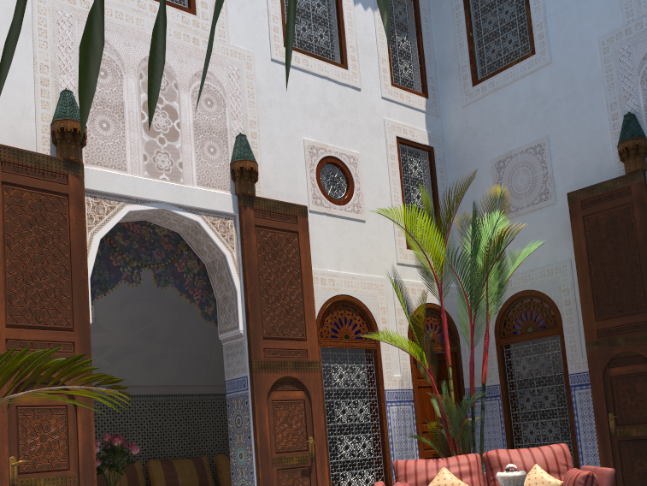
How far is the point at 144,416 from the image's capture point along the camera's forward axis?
6.78m

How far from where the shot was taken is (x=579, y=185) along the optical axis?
5.77 meters

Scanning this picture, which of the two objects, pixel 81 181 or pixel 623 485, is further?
pixel 623 485

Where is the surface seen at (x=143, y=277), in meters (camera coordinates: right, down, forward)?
(-1.71, 0.33, 7.17)

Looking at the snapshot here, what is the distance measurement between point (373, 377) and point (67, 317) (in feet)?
8.06

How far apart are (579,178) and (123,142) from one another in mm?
3328

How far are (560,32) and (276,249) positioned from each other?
2.87 metres

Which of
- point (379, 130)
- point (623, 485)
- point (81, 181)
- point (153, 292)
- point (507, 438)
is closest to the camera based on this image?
point (81, 181)

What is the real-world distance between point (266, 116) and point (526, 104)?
2.17m

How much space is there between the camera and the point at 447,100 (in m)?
6.93

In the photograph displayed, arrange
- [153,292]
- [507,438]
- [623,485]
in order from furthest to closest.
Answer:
[153,292]
[507,438]
[623,485]

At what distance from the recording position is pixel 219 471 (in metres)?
6.94

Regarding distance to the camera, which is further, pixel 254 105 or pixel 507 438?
pixel 507 438

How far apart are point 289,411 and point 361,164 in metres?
2.16

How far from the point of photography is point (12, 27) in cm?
101

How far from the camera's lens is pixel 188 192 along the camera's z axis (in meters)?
4.95

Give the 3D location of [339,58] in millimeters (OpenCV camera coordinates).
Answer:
(132, -1452, 6278)

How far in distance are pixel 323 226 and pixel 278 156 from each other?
0.60m

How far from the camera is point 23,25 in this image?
4.55 m

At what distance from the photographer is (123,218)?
189 inches

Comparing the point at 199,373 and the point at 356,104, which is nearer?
the point at 356,104

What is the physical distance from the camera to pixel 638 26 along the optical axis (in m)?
5.59

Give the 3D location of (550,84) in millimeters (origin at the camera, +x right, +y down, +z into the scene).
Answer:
(1786, -1227, 6104)
